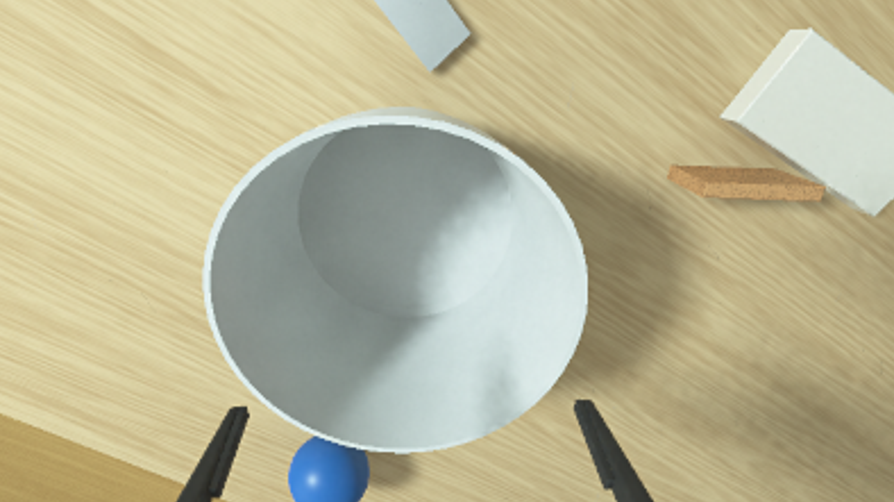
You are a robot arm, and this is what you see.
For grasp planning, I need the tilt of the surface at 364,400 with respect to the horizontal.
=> 86°.
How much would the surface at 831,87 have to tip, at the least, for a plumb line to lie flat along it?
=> 90°.
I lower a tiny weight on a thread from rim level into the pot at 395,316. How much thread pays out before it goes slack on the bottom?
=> 0.101 m.
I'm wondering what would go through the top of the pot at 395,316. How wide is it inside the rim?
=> 0.140 m.
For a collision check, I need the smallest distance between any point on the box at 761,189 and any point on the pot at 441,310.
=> 0.080 m.
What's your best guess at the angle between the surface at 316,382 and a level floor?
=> 86°.
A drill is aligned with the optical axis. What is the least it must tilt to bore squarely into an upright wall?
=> 67°.
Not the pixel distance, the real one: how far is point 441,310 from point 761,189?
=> 0.177 m.
